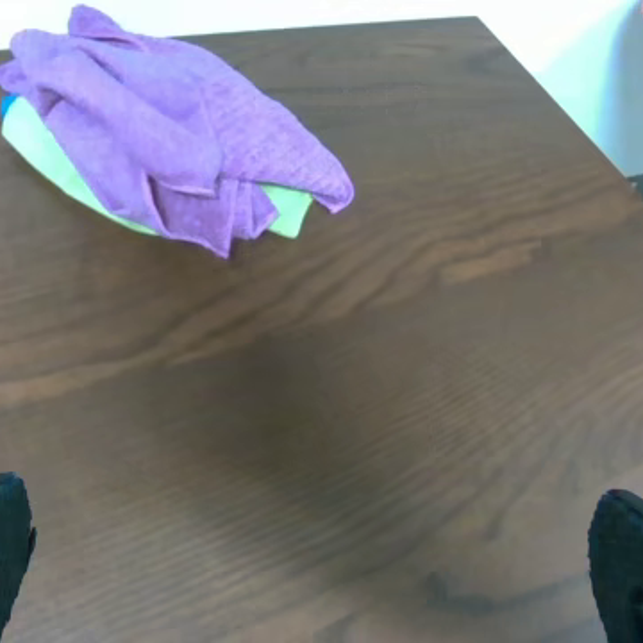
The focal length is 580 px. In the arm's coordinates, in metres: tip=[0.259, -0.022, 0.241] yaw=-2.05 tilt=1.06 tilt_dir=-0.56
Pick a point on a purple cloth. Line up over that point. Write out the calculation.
Purple cloth: at (170, 133)
Going straight down, the gripper lands: below the picture
Error right in the picture ~ -0.068 m
Error up in the picture ~ 0.283 m
Picture right, in the arm's axes = (cos(yaw), sin(yaw)) = (cos(-2.05), sin(-2.05)) = (-0.461, -0.887)
Picture up, in the arm's axes = (-sin(yaw), cos(yaw)) = (0.887, -0.461)
Move = error right * picture right + error up * picture up = -0.068 * (-0.461, -0.887) + 0.283 * (0.887, -0.461) = (0.282, -0.070) m
New position = tip + move = (0.259, -0.022) + (0.282, -0.070) = (0.541, -0.092) m
Length of the move = sqrt(0.282**2 + (-0.070)**2) = 0.291 m
Lined up already (within 0.02 m)? 0.291 >= 0.02, so no
